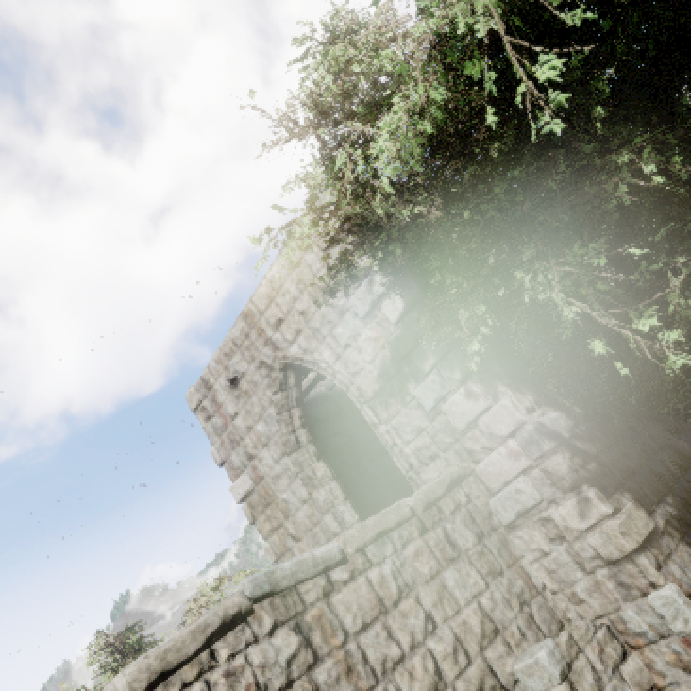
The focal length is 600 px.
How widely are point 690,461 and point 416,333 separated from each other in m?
4.43

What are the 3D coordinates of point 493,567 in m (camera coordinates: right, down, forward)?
(1.73, 2.58, 7.55)

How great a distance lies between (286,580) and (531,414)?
3.64 metres

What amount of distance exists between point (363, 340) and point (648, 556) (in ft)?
14.4

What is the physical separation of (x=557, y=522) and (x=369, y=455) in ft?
21.9

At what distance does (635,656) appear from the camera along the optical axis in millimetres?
7212

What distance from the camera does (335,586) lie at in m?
6.21

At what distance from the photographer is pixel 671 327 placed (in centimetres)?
730

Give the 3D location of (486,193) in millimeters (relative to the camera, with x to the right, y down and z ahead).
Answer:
(1556, -1715, 6681)

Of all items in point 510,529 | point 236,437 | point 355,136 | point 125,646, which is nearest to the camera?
point 355,136

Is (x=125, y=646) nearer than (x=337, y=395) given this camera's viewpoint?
No

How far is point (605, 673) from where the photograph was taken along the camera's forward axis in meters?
6.87

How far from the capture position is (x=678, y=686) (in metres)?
6.99

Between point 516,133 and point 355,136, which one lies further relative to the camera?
point 355,136

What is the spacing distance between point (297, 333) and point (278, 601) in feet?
16.5

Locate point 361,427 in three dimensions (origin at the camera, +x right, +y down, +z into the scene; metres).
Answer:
(0.34, 1.85, 14.34)

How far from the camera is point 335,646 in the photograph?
5.82m

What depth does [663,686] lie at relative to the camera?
709 cm

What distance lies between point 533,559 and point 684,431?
12.1 ft

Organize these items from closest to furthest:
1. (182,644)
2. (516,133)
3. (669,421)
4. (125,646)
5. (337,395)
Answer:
(182,644), (516,133), (669,421), (337,395), (125,646)

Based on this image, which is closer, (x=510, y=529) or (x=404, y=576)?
(x=404, y=576)

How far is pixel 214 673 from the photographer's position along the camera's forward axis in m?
5.10

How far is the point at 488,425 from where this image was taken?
790 cm
